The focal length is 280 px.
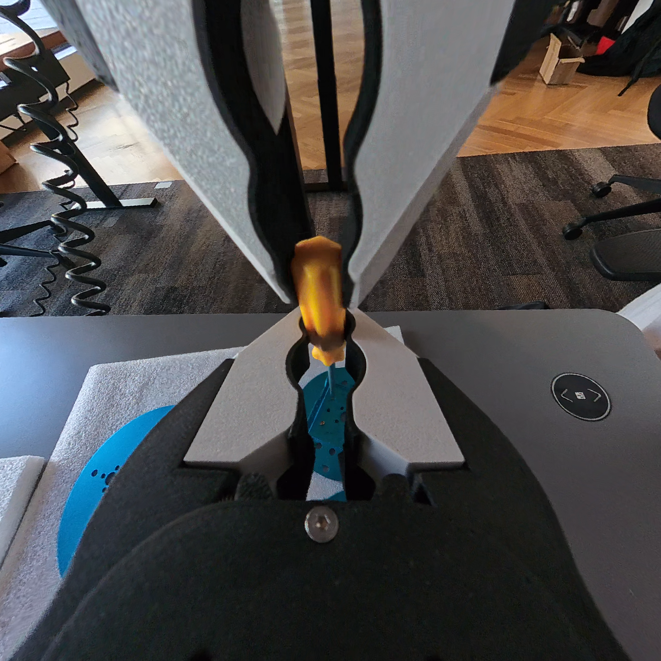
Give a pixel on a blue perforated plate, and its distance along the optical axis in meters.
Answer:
(328, 418), 0.200 meters

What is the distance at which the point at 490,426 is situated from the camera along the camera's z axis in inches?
2.83

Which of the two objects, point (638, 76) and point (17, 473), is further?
point (638, 76)

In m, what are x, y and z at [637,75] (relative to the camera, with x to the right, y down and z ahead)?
(2.130, -1.773, 1.927)

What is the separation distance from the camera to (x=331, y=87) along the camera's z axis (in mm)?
1228

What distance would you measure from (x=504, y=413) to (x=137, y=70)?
236 mm

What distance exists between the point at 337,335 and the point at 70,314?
1689mm

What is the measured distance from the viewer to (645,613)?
5.32 inches

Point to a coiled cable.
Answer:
(71, 229)

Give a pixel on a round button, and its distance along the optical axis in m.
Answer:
[580, 400], 0.192 m

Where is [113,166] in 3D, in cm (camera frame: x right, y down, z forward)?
(-165.8, -125.3, 211.8)

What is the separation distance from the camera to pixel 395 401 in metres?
0.079

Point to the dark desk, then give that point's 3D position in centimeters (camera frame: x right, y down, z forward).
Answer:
(500, 357), at (13.3, 2.1, 21.6)

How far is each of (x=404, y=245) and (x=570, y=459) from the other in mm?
1254

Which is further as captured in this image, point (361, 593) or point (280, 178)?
point (280, 178)

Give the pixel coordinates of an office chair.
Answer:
(629,257)

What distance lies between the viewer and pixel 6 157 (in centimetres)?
225.9

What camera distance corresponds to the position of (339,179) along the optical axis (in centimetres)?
156.9

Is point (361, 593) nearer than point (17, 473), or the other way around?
point (361, 593)

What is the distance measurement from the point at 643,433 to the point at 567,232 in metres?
1.409

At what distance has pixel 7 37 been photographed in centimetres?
114.4

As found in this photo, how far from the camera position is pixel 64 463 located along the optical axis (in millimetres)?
206

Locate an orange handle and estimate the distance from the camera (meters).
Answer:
[320, 300], 0.091 meters
